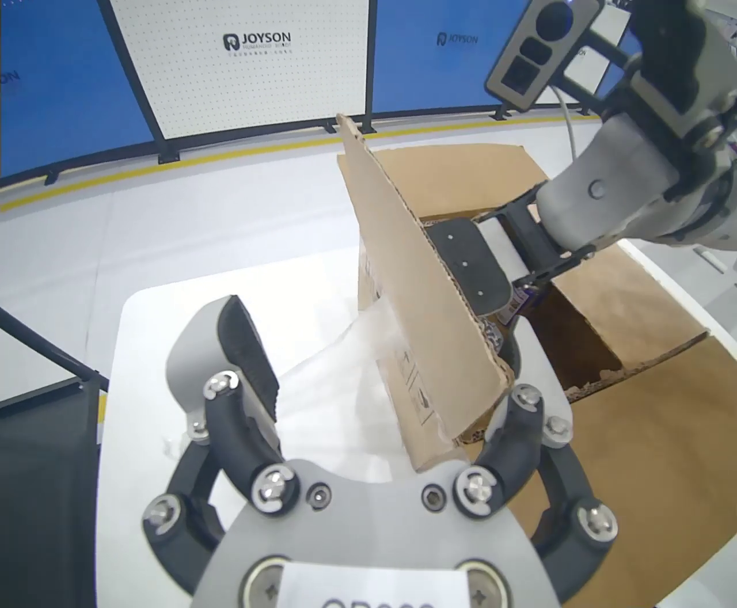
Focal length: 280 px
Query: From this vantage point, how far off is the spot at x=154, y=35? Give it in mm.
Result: I'd estimate 1369 millimetres.
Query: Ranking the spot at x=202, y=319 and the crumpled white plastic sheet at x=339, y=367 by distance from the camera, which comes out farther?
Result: Looks like the crumpled white plastic sheet at x=339, y=367.
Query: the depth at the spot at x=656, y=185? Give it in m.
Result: The camera is 0.100 metres from the spot at x=656, y=185.
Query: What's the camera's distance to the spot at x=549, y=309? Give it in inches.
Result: It's 14.3 inches away.
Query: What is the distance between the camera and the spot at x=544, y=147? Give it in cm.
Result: Depth: 232.5 centimetres.
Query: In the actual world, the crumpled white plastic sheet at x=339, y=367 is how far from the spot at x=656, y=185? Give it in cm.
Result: I get 34.8 centimetres.
